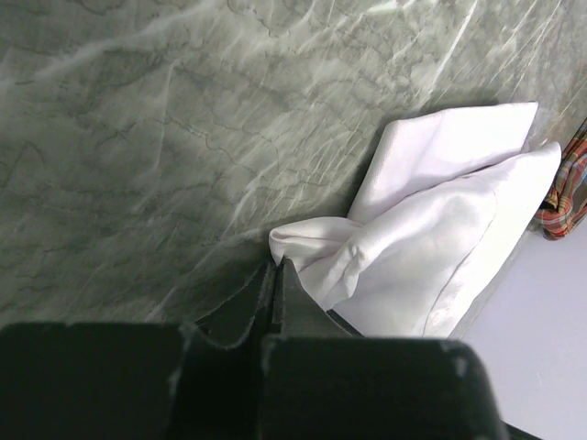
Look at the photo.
Distance to the spot at <203, 277> exceeds distance to the spot at <240, 92> by how much? Tell me briefly. -> Looks like 27 millimeters.
Camera distance of the spot at <377, 192>? Tell me briefly. -> It's 162 millimeters away.
Please compute the straight-line distance between the spot at <332, 107> and the spot at <203, 277>. Tell me briefly. -> They're about 78 millimeters apart.
Please report the distance between the lens and the spot at <332, 107>. Tell me briefly. -> Roughly 131 millimeters from the viewpoint.
How far away does the spot at <494, 102> sit from the point where this was shot? Tell me briefly. -> The camera is 229 millimeters from the spot at <494, 102>.
Of the spot at <60, 280> and the spot at <380, 116>, which lies nearer to the camera? Tell me briefly. -> The spot at <60, 280> is the nearer one.
